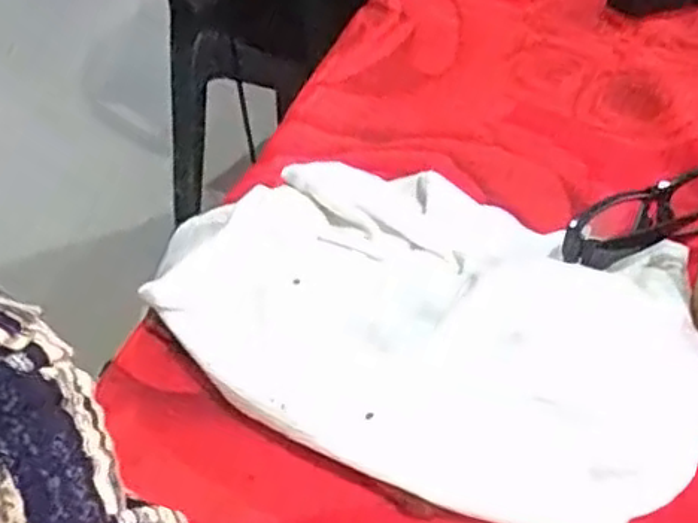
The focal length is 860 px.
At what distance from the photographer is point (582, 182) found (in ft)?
1.541

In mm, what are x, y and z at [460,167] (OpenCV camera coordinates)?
(64, -54, 497)

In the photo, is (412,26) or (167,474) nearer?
(167,474)

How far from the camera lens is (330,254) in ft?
1.259

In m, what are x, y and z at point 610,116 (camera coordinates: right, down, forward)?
(0.158, -0.087, 0.515)

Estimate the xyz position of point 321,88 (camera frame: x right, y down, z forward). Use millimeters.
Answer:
(-16, -106, 552)

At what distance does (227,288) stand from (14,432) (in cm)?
10.9

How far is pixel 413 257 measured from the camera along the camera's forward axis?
0.385m

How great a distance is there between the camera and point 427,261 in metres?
0.382

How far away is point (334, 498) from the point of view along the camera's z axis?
12.42 inches

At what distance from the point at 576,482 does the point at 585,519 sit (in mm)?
13

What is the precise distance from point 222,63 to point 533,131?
0.618 meters

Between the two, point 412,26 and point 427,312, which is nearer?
point 427,312

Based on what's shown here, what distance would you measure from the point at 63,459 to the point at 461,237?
194 millimetres

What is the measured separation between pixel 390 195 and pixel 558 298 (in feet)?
0.375

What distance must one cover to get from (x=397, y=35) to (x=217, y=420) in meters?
0.367

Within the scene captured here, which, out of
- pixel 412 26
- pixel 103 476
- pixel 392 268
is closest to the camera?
pixel 103 476

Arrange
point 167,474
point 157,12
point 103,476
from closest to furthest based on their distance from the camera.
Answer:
point 103,476 → point 167,474 → point 157,12

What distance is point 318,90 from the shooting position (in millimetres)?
551

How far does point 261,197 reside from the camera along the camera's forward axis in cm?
41.1

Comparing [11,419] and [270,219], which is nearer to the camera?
[11,419]

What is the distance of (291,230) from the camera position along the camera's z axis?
393 mm

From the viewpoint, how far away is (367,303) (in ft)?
1.178
